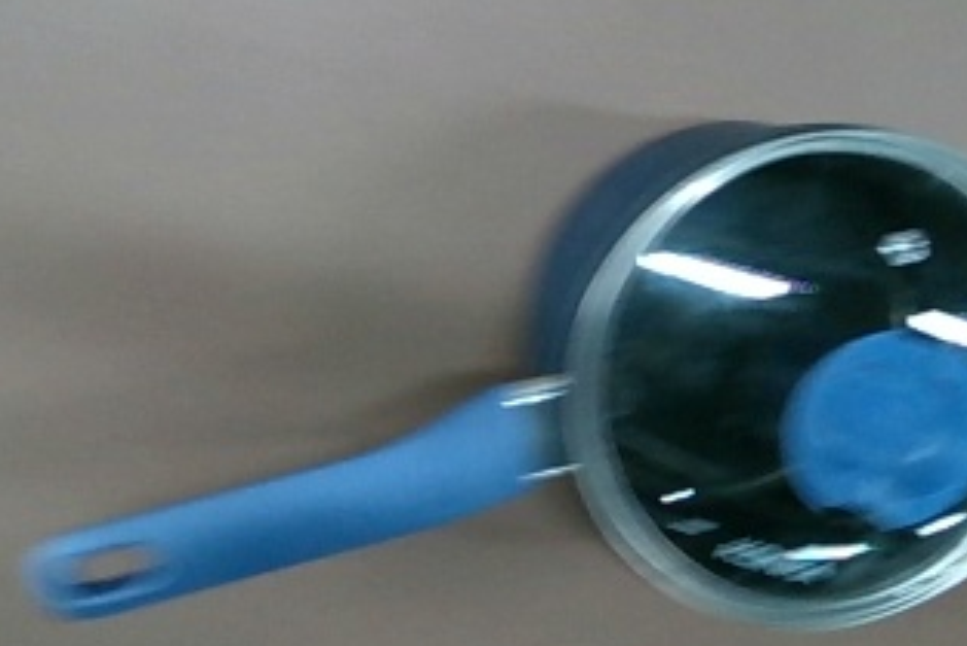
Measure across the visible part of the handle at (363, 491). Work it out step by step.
Real size ≈ 17.5 cm
Edges: (38, 601), (557, 426)
Size in pixels = √((557 − 38)² + (601 − 426)²) = 548 px
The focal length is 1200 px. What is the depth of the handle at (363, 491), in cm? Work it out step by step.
Distance from the camera = focal length × real size ÷ size in pixels = 1200 × 17.5 ÷ 548 = 38.3 cm
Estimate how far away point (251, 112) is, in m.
0.445
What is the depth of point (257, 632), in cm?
48.8
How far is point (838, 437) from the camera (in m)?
0.345
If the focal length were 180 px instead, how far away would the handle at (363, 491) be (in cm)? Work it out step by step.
Distance from the camera = focal length × real size ÷ size in pixels = 180 × 17.5 ÷ 548 = 5.7 cm
